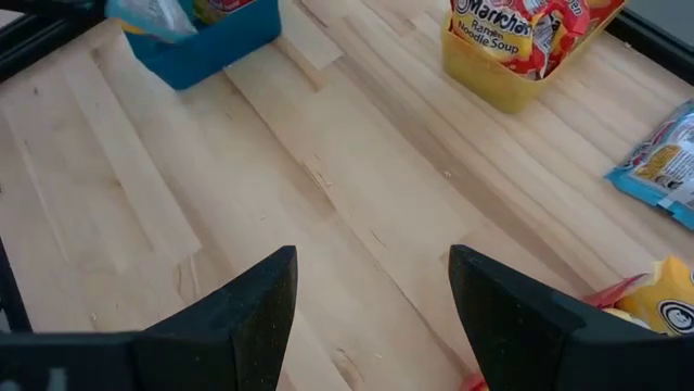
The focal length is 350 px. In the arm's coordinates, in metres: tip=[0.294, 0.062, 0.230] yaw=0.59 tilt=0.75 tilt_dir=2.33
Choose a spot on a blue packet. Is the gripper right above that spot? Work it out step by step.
Blue packet: at (654, 174)
Spot straight below the gripper: (393, 311)
Error right in the picture ≈ 0.249 m
Error up in the picture ≈ 0.120 m
Picture right, in the arm's axes = (cos(yaw), sin(yaw)) = (cos(0.59), sin(0.59)) = (0.831, 0.556)
Picture up, in the arm's axes = (-sin(yaw), cos(yaw)) = (-0.556, 0.831)
Move = error right × picture right + error up × picture up = 0.249 × (0.831, 0.556) + 0.120 × (-0.556, 0.831) = (0.140, 0.238) m
New position = tip + move = (0.294, 0.062) + (0.140, 0.238) = (0.434, 0.300) m
Length of the move = √(0.140² + 0.238²) = 0.276 m
Lined up (within 0.02 m)? 0.276 ≥ 0.02, so no
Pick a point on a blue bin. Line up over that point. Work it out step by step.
Blue bin: at (189, 60)
Spot straight below the gripper: (393, 311)
Error right in the picture ≈ -0.233 m
Error up in the picture ≈ 0.290 m
Picture right, in the arm's axes = (cos(yaw), sin(yaw)) = (cos(0.59), sin(0.59)) = (0.831, 0.556)
Picture up, in the arm's axes = (-sin(yaw), cos(yaw)) = (-0.556, 0.831)
Move = error right × picture right + error up × picture up = -0.233 × (0.831, 0.556) + 0.290 × (-0.556, 0.831) = (-0.355, 0.111) m
New position = tip + move = (0.294, 0.062) + (-0.355, 0.111) = (-0.061, 0.173) m
Length of the move = √((-0.355)² + 0.111²) = 0.372 m
Already lined up (within 0.02 m)? 0.372 ≥ 0.02, so no
